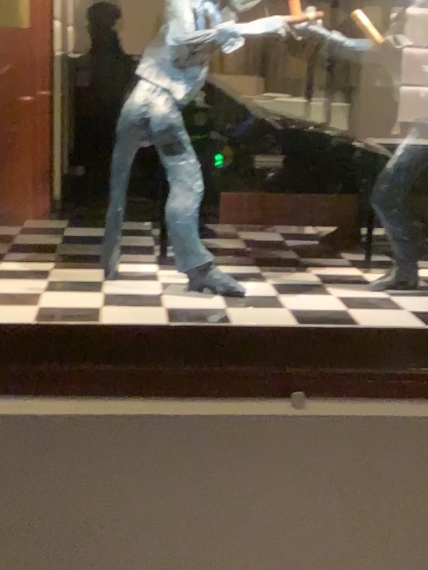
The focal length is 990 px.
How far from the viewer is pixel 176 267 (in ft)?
8.38

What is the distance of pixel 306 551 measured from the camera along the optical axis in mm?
2255

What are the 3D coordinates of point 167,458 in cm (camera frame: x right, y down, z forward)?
(-10, 38, 217)

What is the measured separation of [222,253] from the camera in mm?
3317

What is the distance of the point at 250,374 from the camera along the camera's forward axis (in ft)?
7.47

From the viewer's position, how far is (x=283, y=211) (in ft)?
12.7

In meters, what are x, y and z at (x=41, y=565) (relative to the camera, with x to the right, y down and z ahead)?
(-0.38, 0.62, 2.20)

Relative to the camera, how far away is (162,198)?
2.55 metres

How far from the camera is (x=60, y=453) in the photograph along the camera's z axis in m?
2.14

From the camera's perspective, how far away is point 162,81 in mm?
2139

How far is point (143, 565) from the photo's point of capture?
2.22 meters
